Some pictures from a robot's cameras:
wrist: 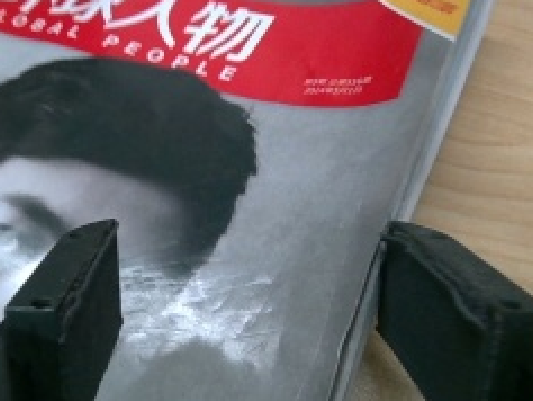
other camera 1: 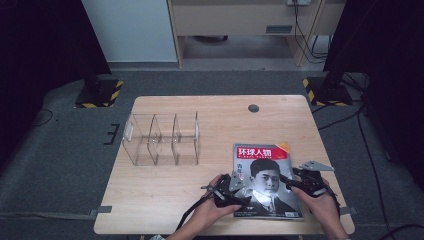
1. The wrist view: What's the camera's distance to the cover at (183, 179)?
~13.7 centimetres
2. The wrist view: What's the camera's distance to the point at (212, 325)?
~9.7 centimetres
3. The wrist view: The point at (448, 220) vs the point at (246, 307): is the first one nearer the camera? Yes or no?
no
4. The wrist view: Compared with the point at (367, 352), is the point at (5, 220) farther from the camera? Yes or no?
yes
